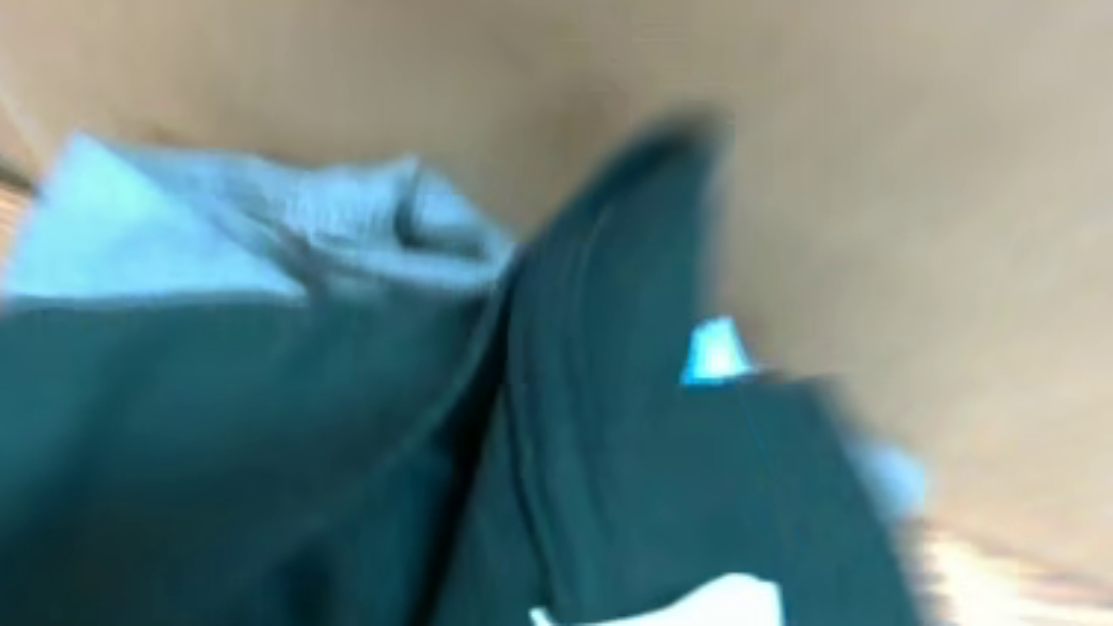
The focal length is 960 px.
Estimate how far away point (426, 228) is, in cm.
26.3
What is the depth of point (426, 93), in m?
0.238
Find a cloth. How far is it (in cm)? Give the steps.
Pixel: (154, 225)
Opposite edges: (25, 218), (488, 218)
Size in pixels = 488 − 25 = 463 px
True size ≈ 11.8 cm
Distance from the camera = focal length × true size / size in pixels = 960 × 11.8 / 463 = 24.5 cm
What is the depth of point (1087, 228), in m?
0.208
